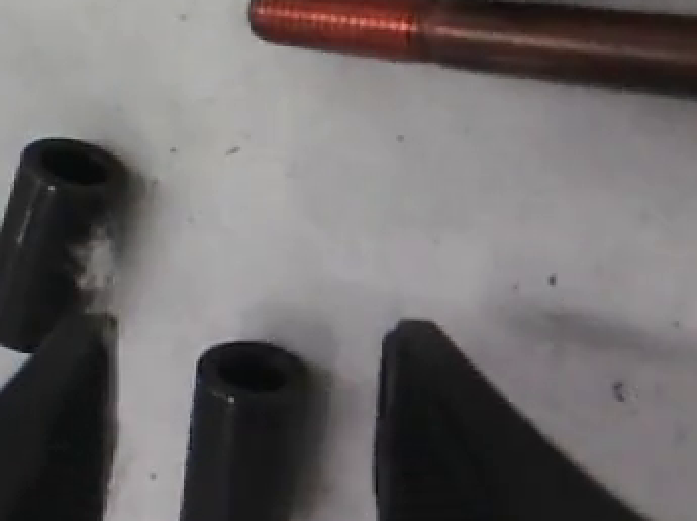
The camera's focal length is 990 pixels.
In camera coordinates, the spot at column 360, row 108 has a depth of 5.7 inches.
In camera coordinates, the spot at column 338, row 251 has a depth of 6.0 inches.
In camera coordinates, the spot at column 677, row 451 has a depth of 5.5 inches.
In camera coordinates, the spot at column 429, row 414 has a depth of 3.9 inches.
